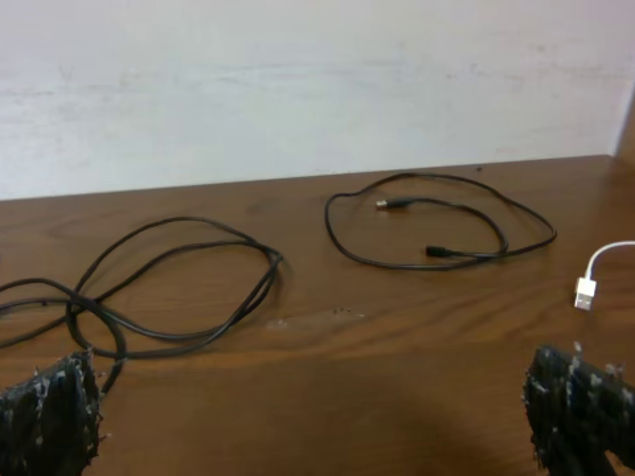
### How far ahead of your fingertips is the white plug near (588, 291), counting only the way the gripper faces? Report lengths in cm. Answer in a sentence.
Along where the gripper points, the separation between its tips and the white plug near (588, 291) is 23.7 cm.

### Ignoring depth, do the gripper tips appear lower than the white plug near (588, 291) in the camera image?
Yes.

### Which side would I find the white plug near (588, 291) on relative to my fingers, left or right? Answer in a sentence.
Relative to the gripper, the white plug near (588, 291) is on the right.

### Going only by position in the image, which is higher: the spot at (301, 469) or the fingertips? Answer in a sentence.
In the image, the fingertips appear higher than the spot at (301, 469).

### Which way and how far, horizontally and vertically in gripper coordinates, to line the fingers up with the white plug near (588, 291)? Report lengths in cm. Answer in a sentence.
The alignment correction needed for the white plug near (588, 291) in the end effector's frame is 23.8 cm right and 12.0 cm down.

